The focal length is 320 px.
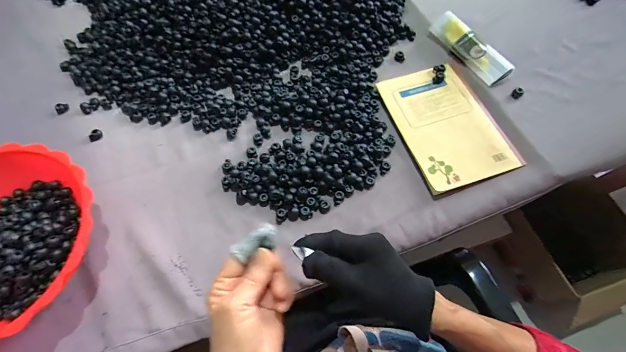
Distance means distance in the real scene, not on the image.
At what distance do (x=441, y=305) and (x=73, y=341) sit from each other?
41.4cm

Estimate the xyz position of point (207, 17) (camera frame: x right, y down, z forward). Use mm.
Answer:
(-183, -274, 536)

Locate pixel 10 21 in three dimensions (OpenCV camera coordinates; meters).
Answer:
(-0.604, -0.308, 0.602)

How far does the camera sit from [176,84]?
528mm

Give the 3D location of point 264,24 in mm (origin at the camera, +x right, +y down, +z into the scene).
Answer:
(-84, -263, 539)

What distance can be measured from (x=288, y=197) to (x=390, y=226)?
143 mm

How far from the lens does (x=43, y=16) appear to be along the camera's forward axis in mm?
610

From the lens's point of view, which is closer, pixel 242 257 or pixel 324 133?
pixel 242 257

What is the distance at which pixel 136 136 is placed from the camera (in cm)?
49.3

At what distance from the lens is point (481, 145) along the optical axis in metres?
0.481

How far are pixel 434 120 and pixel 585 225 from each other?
27.78 inches

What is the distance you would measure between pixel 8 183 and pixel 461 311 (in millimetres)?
579

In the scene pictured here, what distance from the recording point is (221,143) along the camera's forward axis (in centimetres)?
48.6

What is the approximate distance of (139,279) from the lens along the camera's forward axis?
0.390 metres

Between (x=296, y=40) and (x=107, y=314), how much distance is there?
1.620ft

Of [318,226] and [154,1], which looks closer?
[318,226]

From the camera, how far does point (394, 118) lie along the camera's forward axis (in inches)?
20.07

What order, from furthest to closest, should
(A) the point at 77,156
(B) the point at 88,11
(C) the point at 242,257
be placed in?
(B) the point at 88,11
(A) the point at 77,156
(C) the point at 242,257

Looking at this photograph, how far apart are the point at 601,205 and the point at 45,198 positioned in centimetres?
116.3

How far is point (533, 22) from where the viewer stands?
776mm

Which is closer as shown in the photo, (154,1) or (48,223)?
(48,223)

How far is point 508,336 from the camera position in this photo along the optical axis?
308mm

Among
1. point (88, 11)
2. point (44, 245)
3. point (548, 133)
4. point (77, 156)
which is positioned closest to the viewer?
point (44, 245)
